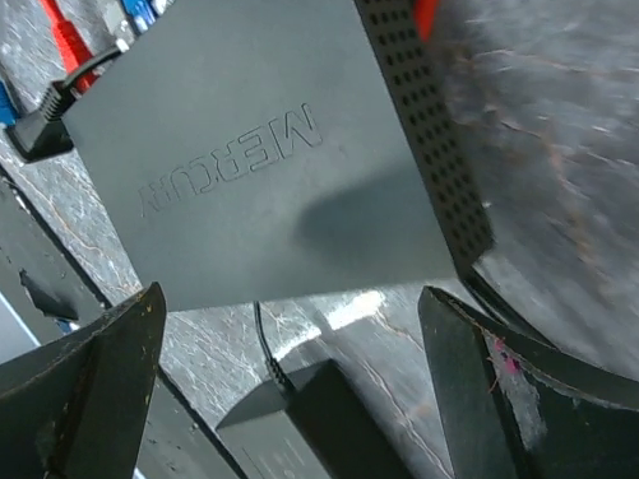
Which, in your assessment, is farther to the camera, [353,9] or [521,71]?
[521,71]

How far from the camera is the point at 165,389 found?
0.317 m

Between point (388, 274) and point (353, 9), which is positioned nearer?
point (353, 9)

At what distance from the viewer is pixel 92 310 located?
0.325 m

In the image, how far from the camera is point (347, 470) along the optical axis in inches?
8.02

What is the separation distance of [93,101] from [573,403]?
188 mm

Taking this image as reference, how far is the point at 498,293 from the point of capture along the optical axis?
0.167 m

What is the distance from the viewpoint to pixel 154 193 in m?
0.189

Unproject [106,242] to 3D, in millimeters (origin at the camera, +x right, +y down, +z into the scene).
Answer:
(-124, 2, 284)

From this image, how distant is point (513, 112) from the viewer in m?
0.142

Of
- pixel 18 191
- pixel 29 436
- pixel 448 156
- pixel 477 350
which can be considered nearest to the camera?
pixel 29 436

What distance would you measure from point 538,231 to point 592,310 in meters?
0.029

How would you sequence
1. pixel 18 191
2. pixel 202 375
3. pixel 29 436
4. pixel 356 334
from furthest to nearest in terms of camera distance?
1. pixel 18 191
2. pixel 202 375
3. pixel 356 334
4. pixel 29 436

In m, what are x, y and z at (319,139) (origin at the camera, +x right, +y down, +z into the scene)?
(0.000, -0.027, 0.132)

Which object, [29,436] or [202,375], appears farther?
[202,375]

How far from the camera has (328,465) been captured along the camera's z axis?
200 mm

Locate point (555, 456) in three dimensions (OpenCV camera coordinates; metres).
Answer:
(0.036, 0.033, 0.077)

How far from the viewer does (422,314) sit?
157 millimetres

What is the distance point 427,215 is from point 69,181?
9.13 inches

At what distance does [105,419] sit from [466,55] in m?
0.131

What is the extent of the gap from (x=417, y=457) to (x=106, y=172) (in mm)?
182

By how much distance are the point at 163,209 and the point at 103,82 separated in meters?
0.052

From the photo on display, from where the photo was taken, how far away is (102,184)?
0.692ft
